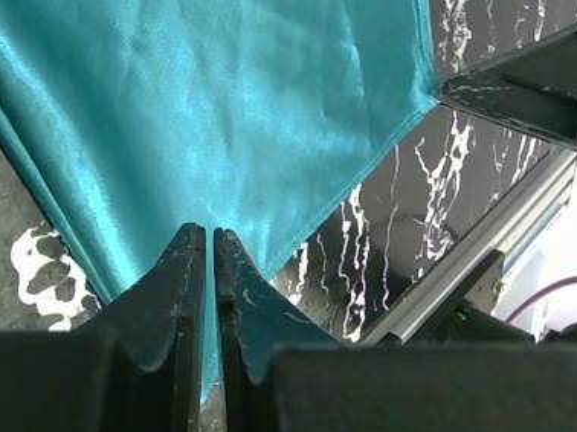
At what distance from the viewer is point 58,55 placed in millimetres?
172

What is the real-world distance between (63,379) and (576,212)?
32.31 inches

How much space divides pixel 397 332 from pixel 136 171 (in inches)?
12.35

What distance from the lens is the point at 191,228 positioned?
0.137 metres

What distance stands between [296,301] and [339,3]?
0.540 feet

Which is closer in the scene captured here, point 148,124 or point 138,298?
point 138,298

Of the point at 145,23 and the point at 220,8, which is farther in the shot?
the point at 220,8

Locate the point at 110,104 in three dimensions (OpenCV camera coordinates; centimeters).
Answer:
(-6.1, -3.8, 19.7)

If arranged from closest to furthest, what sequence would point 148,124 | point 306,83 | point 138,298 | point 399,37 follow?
point 138,298 → point 148,124 → point 306,83 → point 399,37

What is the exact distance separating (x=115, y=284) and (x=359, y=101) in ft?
0.549

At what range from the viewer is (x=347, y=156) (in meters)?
0.328

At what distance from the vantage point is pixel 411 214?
426 mm

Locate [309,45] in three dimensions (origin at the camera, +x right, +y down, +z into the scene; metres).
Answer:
(0.009, -0.079, 0.272)

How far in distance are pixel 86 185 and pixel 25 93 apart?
0.132 feet

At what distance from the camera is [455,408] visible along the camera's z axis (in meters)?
0.036

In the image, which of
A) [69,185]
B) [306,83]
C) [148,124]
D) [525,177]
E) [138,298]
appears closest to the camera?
[138,298]

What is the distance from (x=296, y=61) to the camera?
0.270 m

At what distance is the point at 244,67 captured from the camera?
0.245 m

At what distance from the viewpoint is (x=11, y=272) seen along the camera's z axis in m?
0.195

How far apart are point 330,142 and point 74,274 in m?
0.151

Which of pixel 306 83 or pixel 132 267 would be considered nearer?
pixel 132 267

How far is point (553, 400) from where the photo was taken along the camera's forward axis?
0.037 meters

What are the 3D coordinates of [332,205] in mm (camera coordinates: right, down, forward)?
(23, -6, 331)
